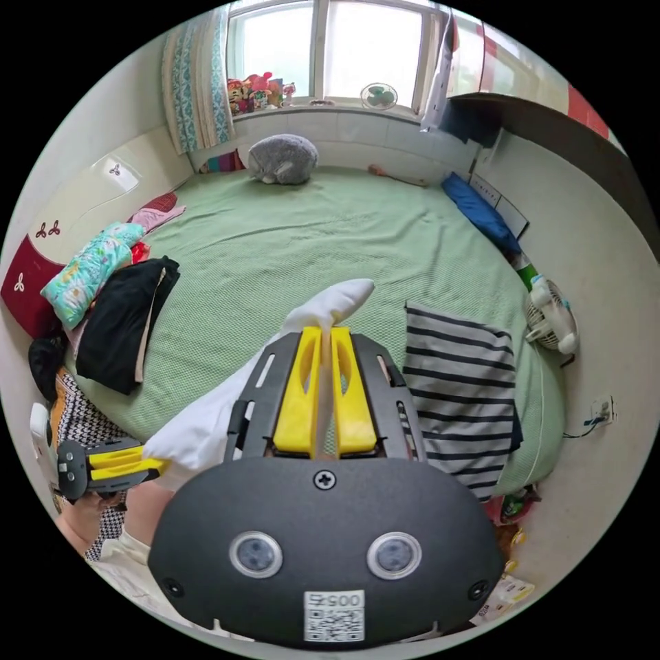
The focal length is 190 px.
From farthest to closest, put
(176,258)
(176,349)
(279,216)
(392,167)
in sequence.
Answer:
(392,167), (279,216), (176,258), (176,349)

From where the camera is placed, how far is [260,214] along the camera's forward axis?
626 mm

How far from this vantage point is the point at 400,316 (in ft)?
1.290

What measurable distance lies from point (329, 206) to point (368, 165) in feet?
2.172

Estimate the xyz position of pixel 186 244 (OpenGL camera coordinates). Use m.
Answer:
(-0.523, 0.320, -0.542)

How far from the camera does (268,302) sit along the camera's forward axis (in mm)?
420

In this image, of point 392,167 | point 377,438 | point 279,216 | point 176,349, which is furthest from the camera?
point 392,167

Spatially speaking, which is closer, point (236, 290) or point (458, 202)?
point (236, 290)

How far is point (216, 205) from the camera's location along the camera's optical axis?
0.689 m

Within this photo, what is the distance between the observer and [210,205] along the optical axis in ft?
2.276

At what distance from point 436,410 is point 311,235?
55.8 centimetres

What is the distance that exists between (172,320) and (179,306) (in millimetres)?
43

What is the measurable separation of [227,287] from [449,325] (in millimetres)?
498

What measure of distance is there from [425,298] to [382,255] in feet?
0.566

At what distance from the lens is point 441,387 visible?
0.260 meters

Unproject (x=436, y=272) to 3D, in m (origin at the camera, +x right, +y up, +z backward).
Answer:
(0.302, 0.169, -0.483)

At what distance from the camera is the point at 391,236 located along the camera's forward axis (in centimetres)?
55.3

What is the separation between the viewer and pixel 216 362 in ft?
1.143

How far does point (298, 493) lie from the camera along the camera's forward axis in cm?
4.1

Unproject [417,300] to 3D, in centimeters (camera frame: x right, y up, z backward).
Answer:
(20.5, 7.5, -41.8)

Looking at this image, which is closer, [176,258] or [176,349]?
[176,349]

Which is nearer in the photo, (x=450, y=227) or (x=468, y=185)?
(x=450, y=227)

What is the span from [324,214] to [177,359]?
0.653m
